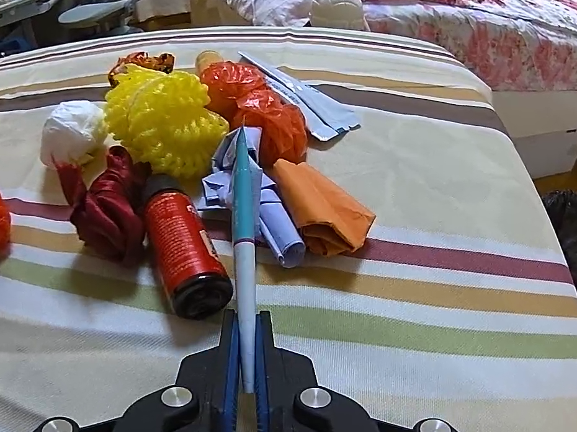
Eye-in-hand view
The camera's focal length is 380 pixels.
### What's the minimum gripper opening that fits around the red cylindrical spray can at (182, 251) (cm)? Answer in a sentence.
A gripper closing on the red cylindrical spray can at (182, 251) needs an opening of about 2.3 centimeters.

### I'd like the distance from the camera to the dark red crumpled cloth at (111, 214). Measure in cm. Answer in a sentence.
From where the picture was taken, the dark red crumpled cloth at (111, 214) is about 15.1 centimeters away.

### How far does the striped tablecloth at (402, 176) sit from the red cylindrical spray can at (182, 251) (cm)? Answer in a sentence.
Taking depth into account, the red cylindrical spray can at (182, 251) and the striped tablecloth at (402, 176) are 12.8 centimeters apart.

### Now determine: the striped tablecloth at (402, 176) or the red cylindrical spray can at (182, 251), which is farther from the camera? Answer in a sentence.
Of the striped tablecloth at (402, 176) and the red cylindrical spray can at (182, 251), the camera is farther from the striped tablecloth.

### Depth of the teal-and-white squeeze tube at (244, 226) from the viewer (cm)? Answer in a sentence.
The z-distance from the camera to the teal-and-white squeeze tube at (244, 226) is 13.6 centimeters.

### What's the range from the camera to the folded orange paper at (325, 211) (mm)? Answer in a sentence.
Seen from the camera, the folded orange paper at (325, 211) lies at a depth of 148 millimeters.

